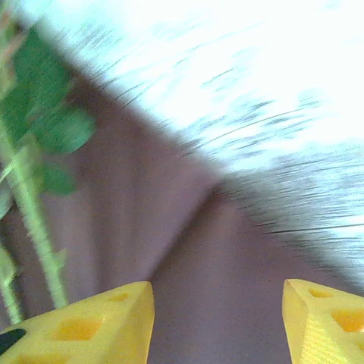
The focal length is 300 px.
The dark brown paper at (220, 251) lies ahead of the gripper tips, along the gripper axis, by 8.3 cm.
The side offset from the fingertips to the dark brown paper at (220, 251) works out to 0.3 cm right.
